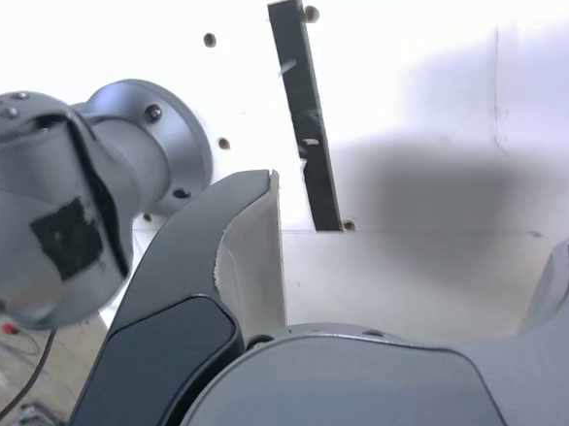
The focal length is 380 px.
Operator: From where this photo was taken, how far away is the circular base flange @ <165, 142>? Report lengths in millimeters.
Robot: 257 millimeters.
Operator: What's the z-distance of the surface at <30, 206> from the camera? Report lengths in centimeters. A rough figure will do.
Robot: 18 centimeters.
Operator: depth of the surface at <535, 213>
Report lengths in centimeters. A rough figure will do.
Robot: 22 centimeters.
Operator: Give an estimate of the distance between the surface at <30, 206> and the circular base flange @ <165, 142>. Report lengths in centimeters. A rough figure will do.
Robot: 10 centimeters.
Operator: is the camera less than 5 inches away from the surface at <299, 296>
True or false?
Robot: False.
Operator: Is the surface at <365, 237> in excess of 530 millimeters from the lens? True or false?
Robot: False.
